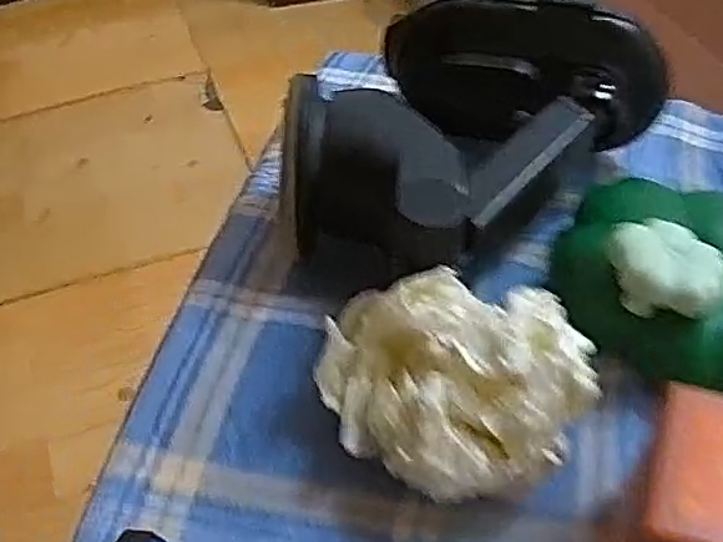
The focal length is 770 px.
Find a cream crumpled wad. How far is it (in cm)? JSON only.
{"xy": [459, 396], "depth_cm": 18.4}
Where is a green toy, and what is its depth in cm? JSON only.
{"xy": [683, 284], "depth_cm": 22.0}
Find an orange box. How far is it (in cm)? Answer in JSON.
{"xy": [714, 533], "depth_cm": 15.2}
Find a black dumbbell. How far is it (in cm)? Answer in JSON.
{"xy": [379, 165], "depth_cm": 22.6}
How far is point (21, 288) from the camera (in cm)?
95.1
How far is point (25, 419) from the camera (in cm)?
81.6
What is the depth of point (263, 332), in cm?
23.6
